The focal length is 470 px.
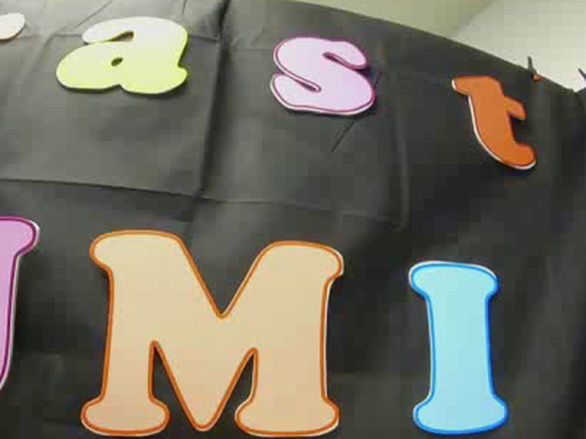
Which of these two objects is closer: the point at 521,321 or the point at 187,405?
the point at 187,405

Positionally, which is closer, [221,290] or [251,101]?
[221,290]

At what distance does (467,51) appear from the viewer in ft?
3.86

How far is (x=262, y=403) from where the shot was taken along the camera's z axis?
24.14 inches

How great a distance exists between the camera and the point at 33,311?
0.58 meters

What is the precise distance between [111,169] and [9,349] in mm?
357

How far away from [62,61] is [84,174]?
290 millimetres

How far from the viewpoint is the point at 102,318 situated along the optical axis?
23.80 inches

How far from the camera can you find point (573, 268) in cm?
84.4

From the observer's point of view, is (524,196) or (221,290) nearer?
(221,290)

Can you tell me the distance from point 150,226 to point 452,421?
0.60 metres

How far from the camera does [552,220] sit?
905 mm

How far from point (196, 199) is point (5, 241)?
1.007ft

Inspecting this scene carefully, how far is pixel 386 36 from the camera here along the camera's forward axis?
111.4 cm

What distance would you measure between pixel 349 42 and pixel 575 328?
861 millimetres

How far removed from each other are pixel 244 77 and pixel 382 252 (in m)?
0.48

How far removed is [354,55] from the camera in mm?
1029

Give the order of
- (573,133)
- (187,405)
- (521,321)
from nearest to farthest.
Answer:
(187,405)
(521,321)
(573,133)

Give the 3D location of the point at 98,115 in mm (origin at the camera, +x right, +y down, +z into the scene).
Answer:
(-321, -224, 742)

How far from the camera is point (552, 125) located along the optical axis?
3.545 feet

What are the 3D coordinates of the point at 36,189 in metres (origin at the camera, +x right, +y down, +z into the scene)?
(-0.388, -0.077, 0.643)

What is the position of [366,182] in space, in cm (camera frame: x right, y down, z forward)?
(13.3, -8.2, 83.9)

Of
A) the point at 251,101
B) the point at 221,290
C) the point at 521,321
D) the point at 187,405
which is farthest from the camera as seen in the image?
the point at 251,101
